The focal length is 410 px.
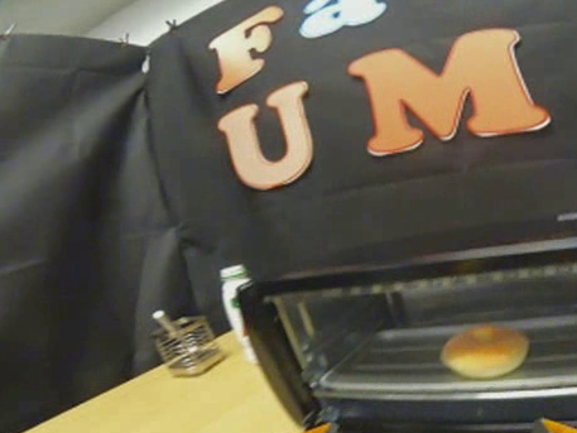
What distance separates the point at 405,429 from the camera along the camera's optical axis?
270 mm

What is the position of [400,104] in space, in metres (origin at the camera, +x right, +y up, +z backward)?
(0.217, 0.276, -0.807)

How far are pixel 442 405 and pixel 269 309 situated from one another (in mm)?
165

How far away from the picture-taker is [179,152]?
1.216 m

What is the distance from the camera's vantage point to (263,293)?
1.079 feet

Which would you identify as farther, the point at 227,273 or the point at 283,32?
the point at 283,32

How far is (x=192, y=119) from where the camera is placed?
1.171 meters

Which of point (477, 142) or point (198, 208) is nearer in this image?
point (477, 142)

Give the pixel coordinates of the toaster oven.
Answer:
(499, 333)

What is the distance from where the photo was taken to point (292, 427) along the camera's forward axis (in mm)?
387

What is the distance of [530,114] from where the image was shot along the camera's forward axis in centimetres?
65.5

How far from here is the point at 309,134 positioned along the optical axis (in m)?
0.947

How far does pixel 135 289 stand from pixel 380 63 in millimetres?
963

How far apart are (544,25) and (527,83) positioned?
161 millimetres

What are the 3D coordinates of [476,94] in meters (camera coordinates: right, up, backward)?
(0.344, 0.291, -0.711)

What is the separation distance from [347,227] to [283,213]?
0.184m

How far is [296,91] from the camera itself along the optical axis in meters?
0.953
